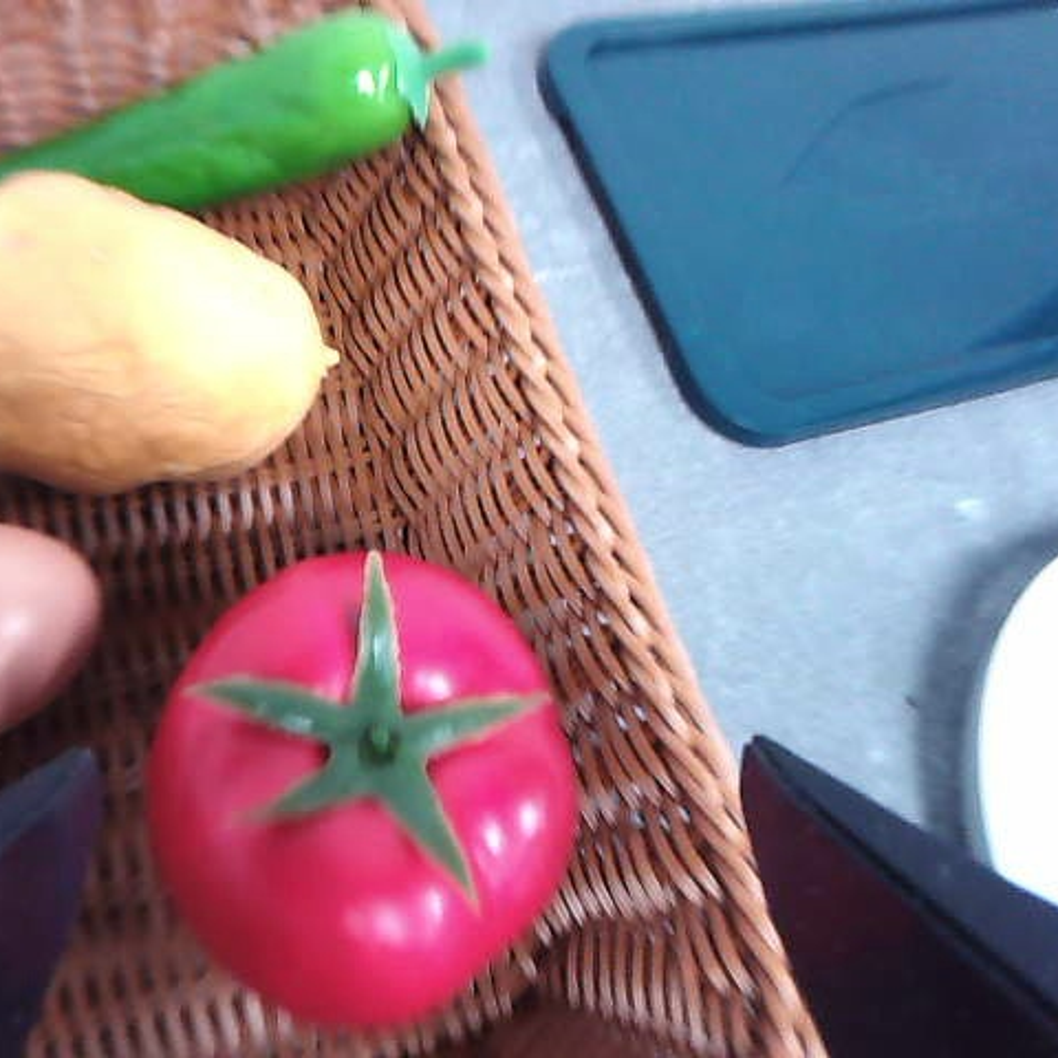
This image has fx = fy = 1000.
Prompt: Give your best guess for how wide the tomato is. Measure in centimetres. Answer in a sentence.
Response: I'd estimate 7.6 cm.

Prompt: For this image, determine the depth of the basket. Measure in centimetres. Tell me briefly.
Response: Depth: 24.2 cm.

